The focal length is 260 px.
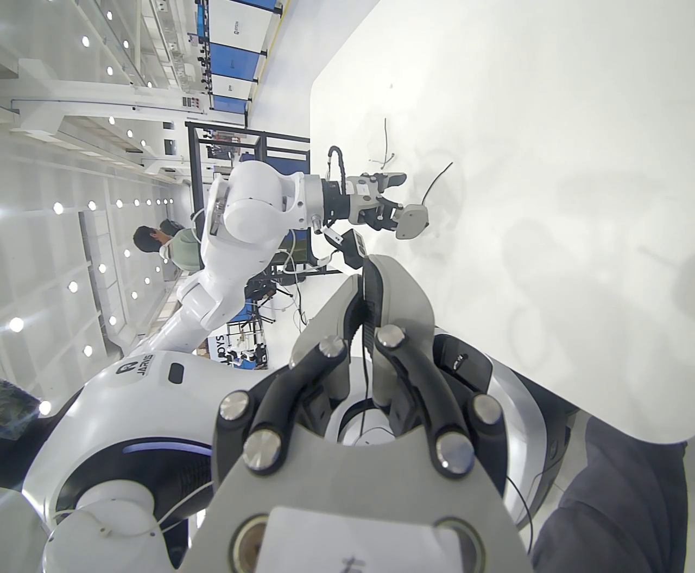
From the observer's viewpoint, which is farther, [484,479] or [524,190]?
[524,190]

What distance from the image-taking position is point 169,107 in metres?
4.122

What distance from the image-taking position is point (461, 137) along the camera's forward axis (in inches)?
13.94

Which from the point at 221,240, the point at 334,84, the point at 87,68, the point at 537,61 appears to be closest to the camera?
the point at 537,61

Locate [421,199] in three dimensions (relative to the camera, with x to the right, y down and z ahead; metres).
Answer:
(0.112, -0.125, 0.433)

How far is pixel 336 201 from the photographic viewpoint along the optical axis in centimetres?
34.8

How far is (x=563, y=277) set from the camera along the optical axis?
25.7 centimetres

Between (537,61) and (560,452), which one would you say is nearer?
(537,61)

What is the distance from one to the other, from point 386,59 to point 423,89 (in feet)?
0.493

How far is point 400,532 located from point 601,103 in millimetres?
337

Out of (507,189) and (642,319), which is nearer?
(642,319)

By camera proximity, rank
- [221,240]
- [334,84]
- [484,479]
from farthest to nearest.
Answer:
[334,84] > [221,240] > [484,479]

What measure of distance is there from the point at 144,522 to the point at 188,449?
0.329 ft

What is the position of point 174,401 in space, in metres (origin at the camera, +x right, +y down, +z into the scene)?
(-0.294, 0.206, 0.409)

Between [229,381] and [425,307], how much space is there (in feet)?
1.699

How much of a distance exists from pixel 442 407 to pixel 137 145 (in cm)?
722.9

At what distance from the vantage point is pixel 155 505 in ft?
1.138

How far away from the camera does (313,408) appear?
0.077m

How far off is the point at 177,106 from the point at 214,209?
5.521 meters

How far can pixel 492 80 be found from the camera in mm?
307

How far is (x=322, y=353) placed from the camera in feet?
0.274

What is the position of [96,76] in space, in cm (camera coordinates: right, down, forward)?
(-434.1, -335.2, 387.9)

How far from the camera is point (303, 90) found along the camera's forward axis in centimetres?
275.1
